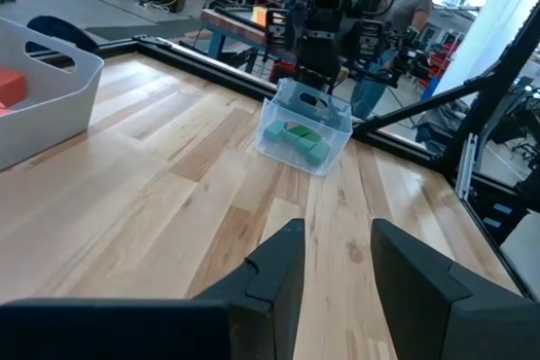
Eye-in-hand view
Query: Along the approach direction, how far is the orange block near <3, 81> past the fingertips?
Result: 26.4 centimeters forward.
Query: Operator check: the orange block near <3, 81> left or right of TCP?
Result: Should be left.
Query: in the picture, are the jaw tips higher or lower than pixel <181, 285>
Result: In the picture, the jaw tips appear higher than pixel <181, 285>.
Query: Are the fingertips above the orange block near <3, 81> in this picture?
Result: No.
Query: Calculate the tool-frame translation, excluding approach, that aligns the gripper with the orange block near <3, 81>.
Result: Go 33.8 centimeters left and 3.2 centimeters up.
